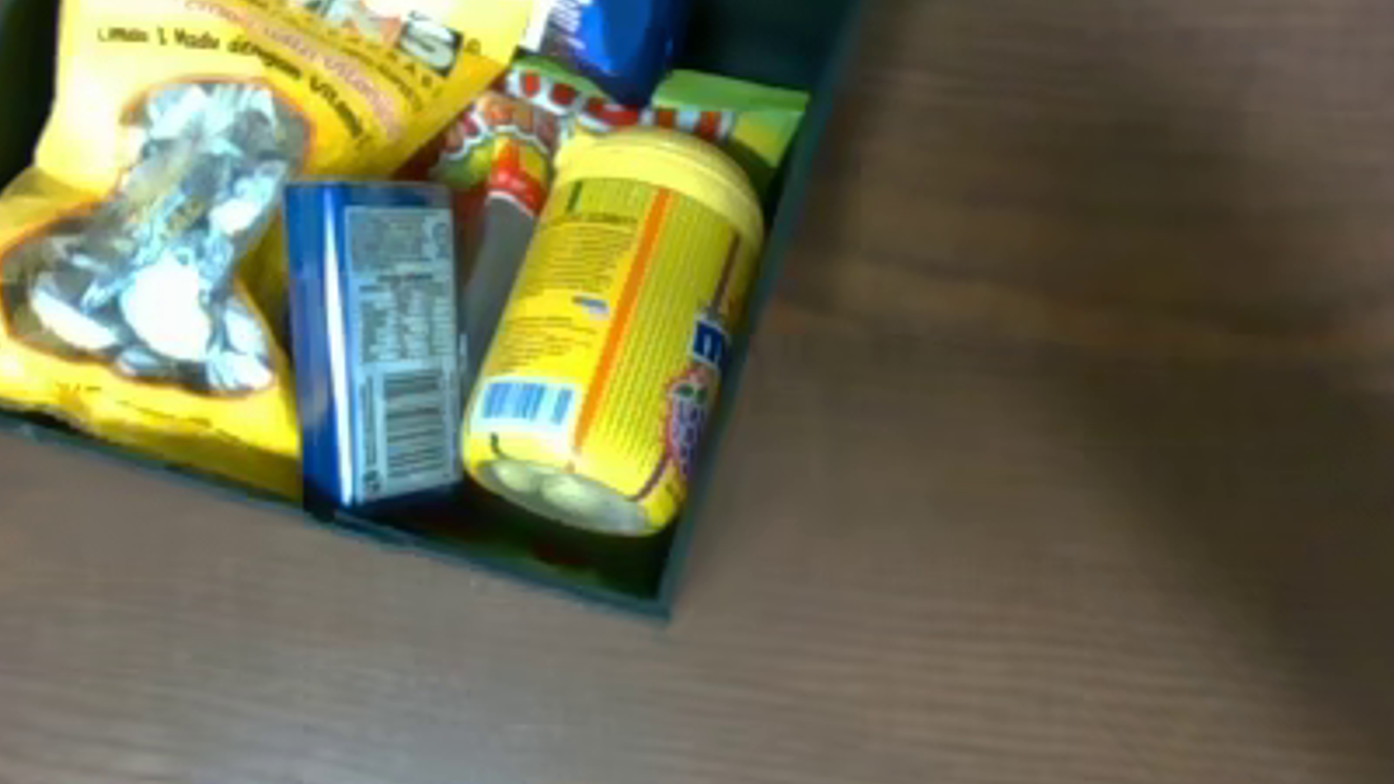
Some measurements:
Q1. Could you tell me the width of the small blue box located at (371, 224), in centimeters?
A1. 3.9

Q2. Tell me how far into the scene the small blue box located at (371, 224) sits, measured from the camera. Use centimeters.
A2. 26.2

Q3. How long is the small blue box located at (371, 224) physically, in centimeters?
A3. 7.4

